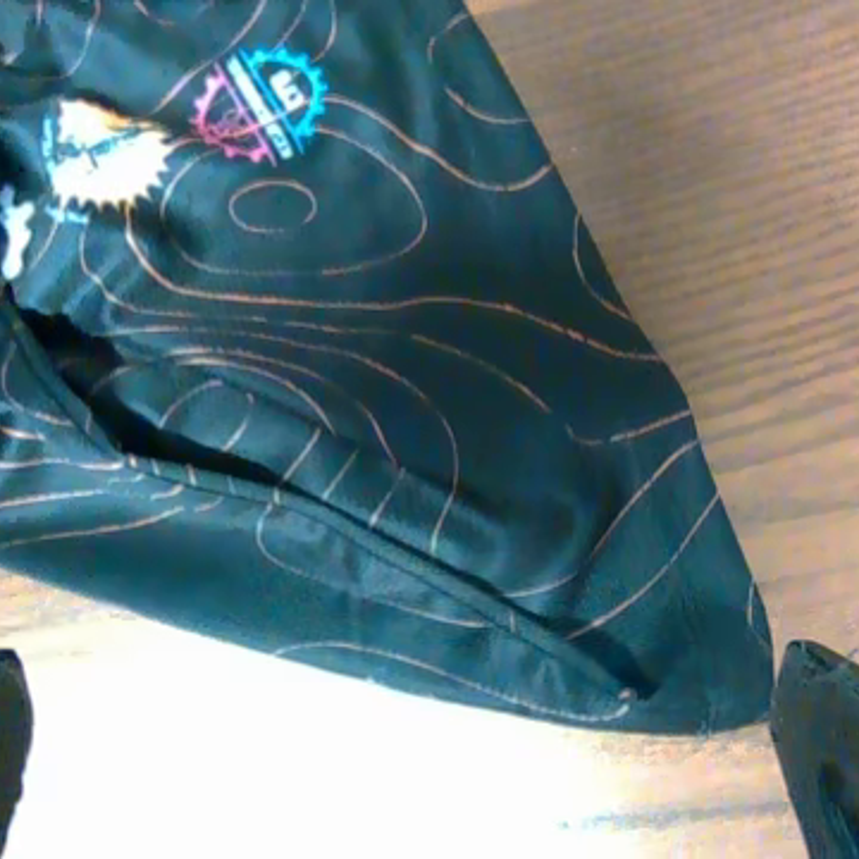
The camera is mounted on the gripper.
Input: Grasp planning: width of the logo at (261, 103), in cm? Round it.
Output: 4cm or so.
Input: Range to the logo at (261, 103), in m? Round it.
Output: I'd estimate 0.23m.
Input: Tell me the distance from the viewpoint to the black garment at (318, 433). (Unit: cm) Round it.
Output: Somewhere near 22cm.
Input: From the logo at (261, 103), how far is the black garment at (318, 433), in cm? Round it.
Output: It comes to 10cm.
